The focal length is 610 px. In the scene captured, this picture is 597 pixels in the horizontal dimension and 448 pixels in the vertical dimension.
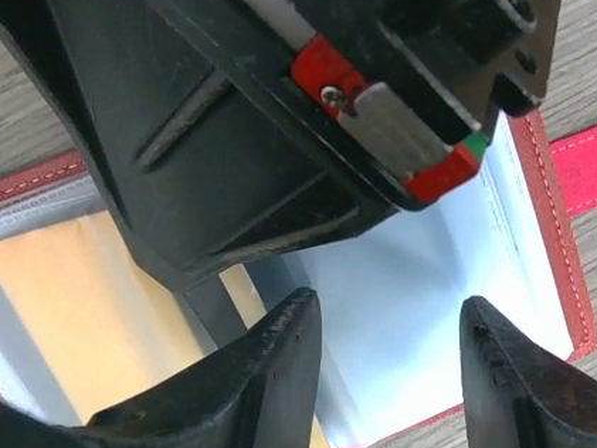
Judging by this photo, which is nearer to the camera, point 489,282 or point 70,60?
point 70,60

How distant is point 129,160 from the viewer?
10.7 centimetres

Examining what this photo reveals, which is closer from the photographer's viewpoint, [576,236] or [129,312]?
[129,312]

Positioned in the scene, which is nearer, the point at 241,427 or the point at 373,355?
the point at 241,427

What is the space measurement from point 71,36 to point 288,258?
0.07 m

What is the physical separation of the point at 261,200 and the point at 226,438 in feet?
0.13

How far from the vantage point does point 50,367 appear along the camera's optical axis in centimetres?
14.7

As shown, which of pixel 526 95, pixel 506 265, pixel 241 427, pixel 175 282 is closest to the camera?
pixel 526 95

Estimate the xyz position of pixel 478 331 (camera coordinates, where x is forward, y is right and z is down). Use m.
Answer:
(0.113, 0.034, 0.020)

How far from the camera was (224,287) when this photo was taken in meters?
0.14

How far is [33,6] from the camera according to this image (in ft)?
0.30

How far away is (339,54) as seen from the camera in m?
0.05

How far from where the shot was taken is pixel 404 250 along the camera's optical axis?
0.15m

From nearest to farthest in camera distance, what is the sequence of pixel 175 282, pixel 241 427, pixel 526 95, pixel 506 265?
pixel 526 95
pixel 241 427
pixel 175 282
pixel 506 265

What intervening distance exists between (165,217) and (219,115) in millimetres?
30

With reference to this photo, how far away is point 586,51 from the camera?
0.489ft

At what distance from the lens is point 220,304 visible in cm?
13.7

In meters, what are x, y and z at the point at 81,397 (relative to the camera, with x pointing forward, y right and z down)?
(0.148, -0.049, 0.040)

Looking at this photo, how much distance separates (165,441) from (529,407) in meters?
0.04

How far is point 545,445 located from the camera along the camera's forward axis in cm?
6.2

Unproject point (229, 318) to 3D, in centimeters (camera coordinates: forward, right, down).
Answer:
(13.9, -1.5, 2.1)

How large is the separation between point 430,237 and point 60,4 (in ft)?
0.31
